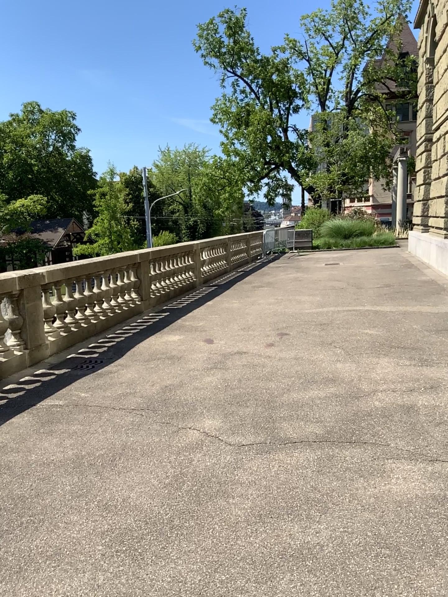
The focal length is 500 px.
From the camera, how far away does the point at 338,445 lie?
3195 millimetres

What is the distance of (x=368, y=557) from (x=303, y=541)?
0.97 ft

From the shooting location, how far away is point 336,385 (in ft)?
14.2

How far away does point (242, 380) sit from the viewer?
4707 millimetres

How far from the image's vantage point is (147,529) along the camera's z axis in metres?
2.46

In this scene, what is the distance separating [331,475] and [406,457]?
51 cm

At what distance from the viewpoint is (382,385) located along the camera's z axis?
4.22 m

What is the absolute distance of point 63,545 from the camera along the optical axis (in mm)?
2375

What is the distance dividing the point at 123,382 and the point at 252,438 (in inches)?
77.3

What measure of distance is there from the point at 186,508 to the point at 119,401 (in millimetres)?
1868

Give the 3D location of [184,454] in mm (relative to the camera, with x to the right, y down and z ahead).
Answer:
(-250, 1052, 3207)

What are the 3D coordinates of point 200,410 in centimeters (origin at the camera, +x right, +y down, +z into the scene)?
(-18, 95, 398)

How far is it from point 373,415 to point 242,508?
4.76 ft

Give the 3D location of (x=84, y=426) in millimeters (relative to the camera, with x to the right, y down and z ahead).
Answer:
(-1053, 1022, 3760)

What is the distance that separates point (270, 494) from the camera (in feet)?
8.84

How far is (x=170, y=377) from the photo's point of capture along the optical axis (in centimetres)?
498

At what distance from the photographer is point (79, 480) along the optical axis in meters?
2.97
